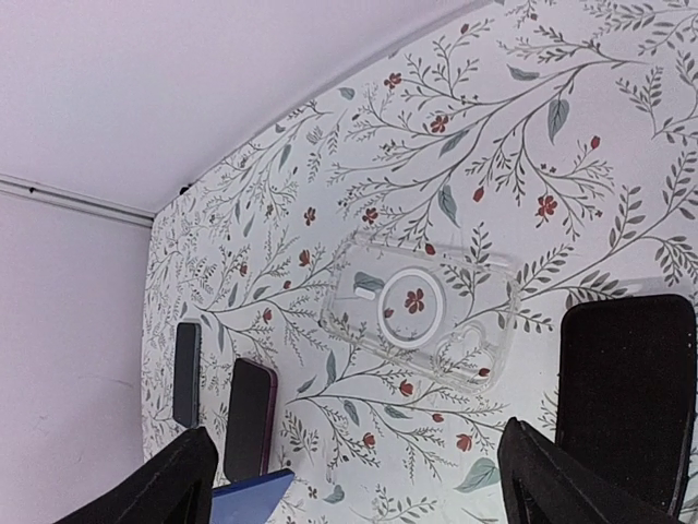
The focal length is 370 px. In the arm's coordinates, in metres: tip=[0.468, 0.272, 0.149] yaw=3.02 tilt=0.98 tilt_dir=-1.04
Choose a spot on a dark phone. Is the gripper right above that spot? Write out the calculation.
Dark phone: pixel (626, 408)
Where the gripper would land: (515, 397)
Gap right in the image ≈ 0.065 m
Gap up in the image ≈ -0.011 m
Image right, in the arm's axes = (cos(yaw), sin(yaw)) = (cos(3.02), sin(3.02)) = (-0.993, 0.121)
Image up, in the arm's axes = (-sin(yaw), cos(yaw)) = (-0.121, -0.993)
Move = gap right × image right + gap up × image up = 0.065 × (-0.993, 0.121) + (-0.011) × (-0.121, -0.993) = (-0.063, 0.019) m
Target = tip + move = (0.468, 0.272) + (-0.063, 0.019) = (0.405, 0.291) m
Length of the move = √((-0.063)² + 0.019²) = 0.066 m
Lined up (within 0.02 m)? 0.066 ≥ 0.02, so no
